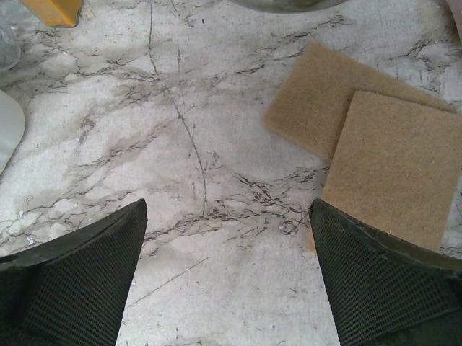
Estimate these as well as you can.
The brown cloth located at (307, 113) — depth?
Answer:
Close to 0.263 metres.
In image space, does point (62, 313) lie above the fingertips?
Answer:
No.
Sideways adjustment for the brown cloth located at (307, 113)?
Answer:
Estimate: 0.075 metres to the right.
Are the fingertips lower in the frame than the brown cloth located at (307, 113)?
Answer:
Yes.
